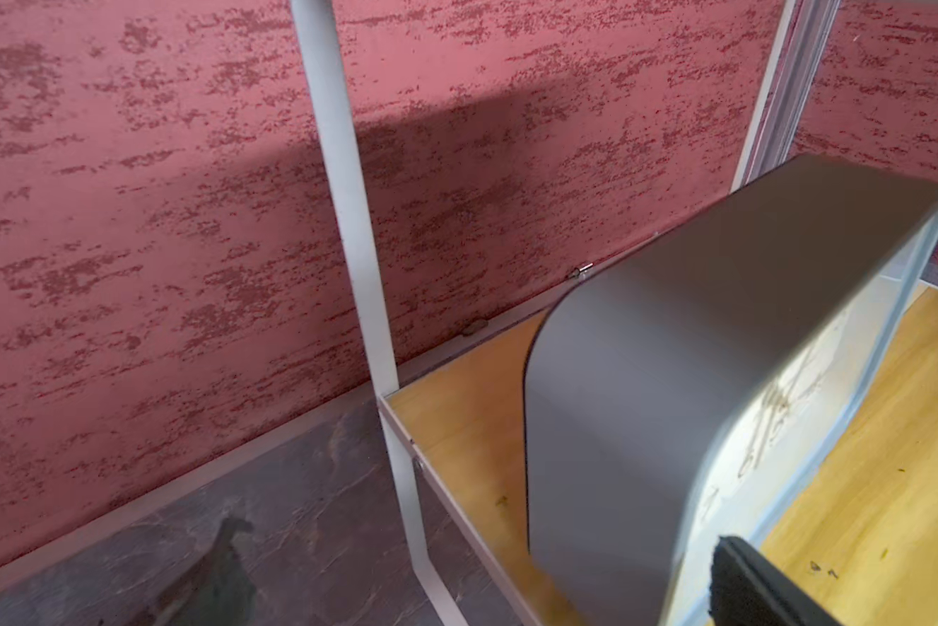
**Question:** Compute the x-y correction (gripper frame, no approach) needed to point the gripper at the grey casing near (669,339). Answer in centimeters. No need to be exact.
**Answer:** right by 4, up by 4

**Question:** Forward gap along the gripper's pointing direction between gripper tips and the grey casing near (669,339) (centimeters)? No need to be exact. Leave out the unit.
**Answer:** 2

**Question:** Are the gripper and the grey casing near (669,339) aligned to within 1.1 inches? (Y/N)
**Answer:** N

